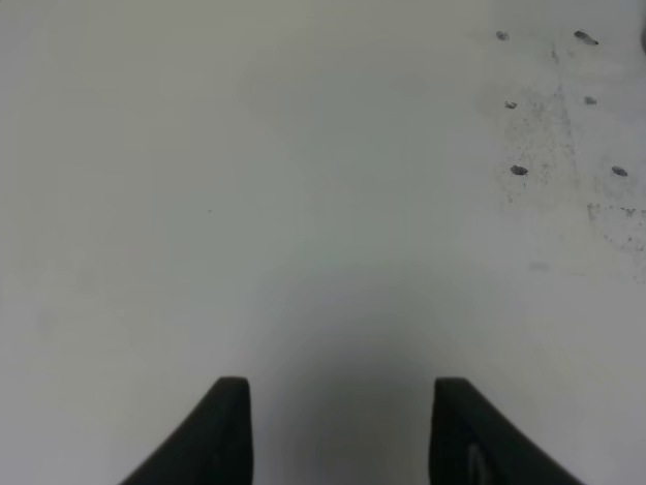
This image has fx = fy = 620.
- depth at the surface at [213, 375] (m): 0.34
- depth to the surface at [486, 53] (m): 0.50
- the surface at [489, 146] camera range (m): 0.44
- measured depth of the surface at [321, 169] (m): 0.43
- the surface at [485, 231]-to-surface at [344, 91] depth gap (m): 0.06
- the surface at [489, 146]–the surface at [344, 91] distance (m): 0.11
